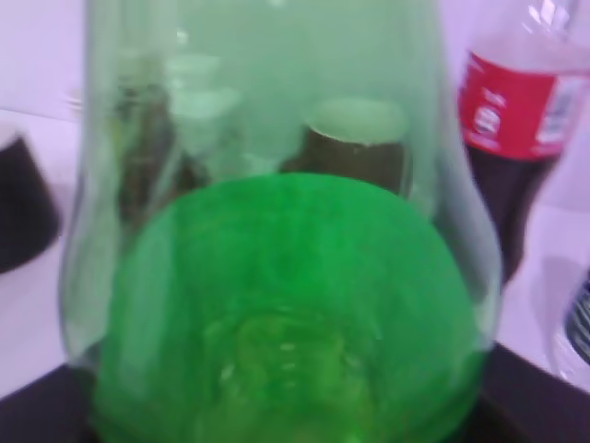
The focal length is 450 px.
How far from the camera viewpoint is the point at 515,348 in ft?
0.87

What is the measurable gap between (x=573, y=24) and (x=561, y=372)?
17.9cm

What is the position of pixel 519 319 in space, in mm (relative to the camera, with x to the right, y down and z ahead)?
(137, 71, 282)

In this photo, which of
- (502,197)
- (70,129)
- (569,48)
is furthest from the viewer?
(70,129)

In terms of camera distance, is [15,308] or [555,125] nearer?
[555,125]

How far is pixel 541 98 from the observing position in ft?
0.71

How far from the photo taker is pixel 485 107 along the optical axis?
234 millimetres

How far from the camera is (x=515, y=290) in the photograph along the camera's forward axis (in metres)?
0.30

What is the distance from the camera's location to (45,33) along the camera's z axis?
0.49 meters

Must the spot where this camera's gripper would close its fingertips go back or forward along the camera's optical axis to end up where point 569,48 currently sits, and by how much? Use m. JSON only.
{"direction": "forward", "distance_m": 0.095}

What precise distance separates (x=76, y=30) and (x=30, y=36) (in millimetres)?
63

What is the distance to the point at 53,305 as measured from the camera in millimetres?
291

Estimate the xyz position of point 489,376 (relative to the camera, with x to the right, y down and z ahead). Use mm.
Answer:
(30, 27, 71)

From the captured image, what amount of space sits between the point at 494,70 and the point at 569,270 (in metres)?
0.17

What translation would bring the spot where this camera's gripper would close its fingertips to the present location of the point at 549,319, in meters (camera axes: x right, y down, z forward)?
(0.158, 0.046, 0.161)

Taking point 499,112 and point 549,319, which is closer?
point 499,112

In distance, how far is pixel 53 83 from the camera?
519 millimetres

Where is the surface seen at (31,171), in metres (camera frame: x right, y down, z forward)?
(-0.175, -0.022, 0.301)

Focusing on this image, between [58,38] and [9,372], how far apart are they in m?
0.37

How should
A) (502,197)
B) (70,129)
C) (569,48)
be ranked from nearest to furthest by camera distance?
1. (569,48)
2. (502,197)
3. (70,129)

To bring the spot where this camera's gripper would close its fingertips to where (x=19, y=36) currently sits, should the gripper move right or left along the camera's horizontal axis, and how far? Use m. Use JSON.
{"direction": "left", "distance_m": 0.303}

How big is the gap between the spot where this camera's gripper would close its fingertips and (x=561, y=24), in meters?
0.19

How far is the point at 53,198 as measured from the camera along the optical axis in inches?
12.93

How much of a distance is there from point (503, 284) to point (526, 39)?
159 millimetres

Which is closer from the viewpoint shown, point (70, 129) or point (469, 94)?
point (469, 94)

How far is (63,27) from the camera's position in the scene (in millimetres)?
482

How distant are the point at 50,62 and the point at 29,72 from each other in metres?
0.03
